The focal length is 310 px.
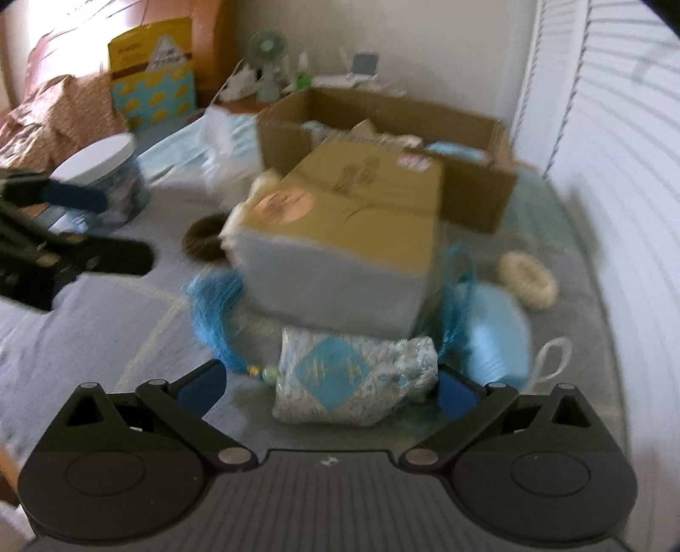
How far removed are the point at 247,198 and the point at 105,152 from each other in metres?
0.155

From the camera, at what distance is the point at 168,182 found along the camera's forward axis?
0.988 ft

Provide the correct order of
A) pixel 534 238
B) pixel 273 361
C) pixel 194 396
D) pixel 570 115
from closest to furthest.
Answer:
pixel 194 396 → pixel 273 361 → pixel 534 238 → pixel 570 115

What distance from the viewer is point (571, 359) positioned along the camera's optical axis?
6.16 inches

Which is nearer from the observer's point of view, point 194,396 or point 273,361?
point 194,396

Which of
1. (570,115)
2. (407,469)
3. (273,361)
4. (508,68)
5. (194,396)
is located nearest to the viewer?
(407,469)

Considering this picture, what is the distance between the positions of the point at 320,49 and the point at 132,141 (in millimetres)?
799

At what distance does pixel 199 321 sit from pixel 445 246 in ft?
0.583

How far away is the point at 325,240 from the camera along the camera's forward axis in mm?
139

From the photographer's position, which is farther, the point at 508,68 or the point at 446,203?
the point at 508,68

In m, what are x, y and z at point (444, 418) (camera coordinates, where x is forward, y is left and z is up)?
(0.139, -0.056, -0.062)

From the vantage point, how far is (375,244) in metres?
0.138

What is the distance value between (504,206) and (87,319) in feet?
1.071

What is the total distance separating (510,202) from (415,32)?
2.398 ft

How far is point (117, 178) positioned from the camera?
0.228m

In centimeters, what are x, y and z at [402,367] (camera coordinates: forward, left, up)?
(12.2, -2.9, -3.1)

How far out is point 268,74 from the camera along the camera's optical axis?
2.187 ft

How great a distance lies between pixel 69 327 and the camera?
17.1cm

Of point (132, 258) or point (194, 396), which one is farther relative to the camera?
point (132, 258)

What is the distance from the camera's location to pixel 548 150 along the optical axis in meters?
0.371

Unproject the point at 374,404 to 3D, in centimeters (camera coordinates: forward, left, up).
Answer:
(12.3, -1.8, -4.6)

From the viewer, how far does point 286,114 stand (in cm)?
28.3

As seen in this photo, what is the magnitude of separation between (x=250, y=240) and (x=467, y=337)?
4.43 inches
